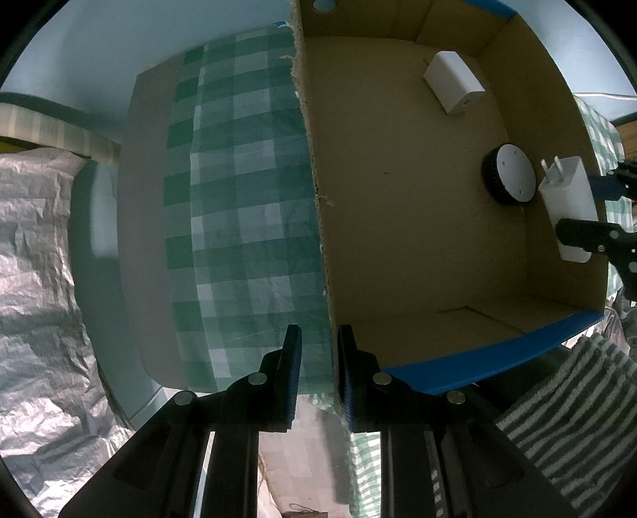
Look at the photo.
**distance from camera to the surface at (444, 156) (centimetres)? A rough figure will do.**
18 cm.

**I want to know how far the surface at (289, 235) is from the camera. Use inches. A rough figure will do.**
Somewhere near 8 in.

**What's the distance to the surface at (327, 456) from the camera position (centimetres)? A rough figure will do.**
Depth: 95 cm.

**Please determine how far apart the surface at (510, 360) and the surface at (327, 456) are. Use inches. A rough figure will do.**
I'd say 48 in.

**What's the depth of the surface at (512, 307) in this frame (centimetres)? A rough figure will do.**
Somewhere near 16 cm.

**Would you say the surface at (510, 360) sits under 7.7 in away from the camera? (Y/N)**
Y

